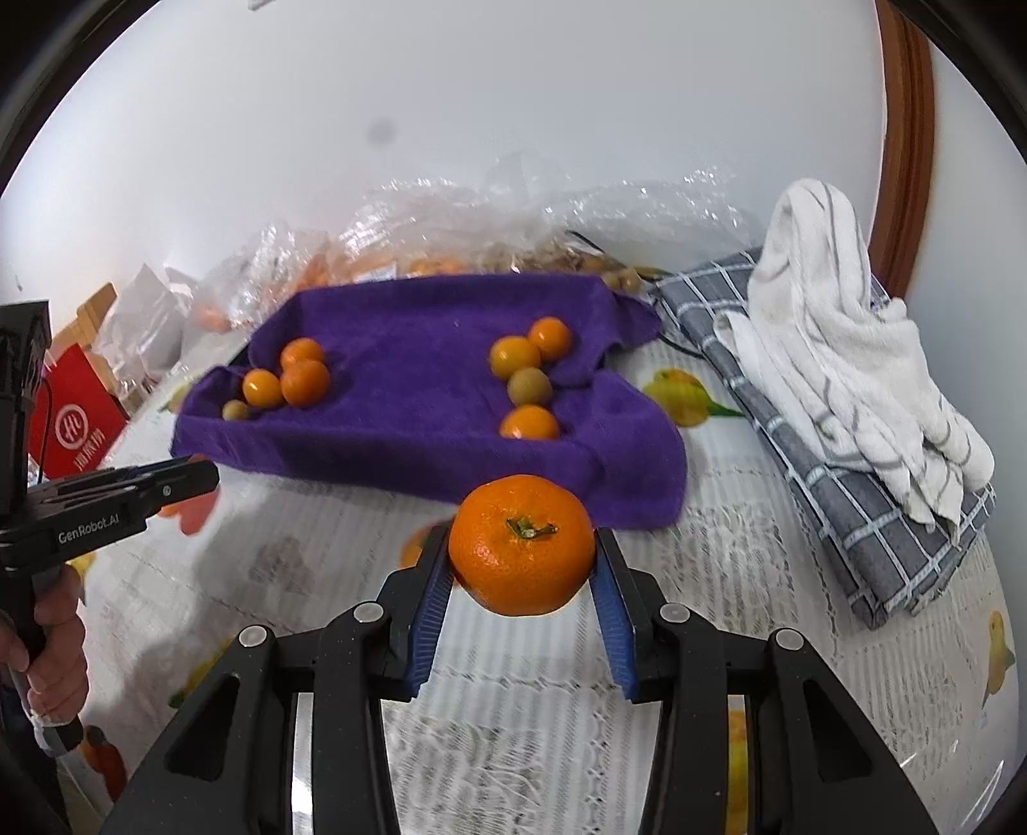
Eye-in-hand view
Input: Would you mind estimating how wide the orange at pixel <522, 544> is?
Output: That'd be about 4.0 cm.
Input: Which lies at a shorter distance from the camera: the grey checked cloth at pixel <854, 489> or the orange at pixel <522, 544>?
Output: The orange is in front.
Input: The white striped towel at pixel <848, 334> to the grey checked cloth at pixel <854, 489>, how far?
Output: roughly 9.2 cm
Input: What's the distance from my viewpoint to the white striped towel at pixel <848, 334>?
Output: Close to 17.2 cm.
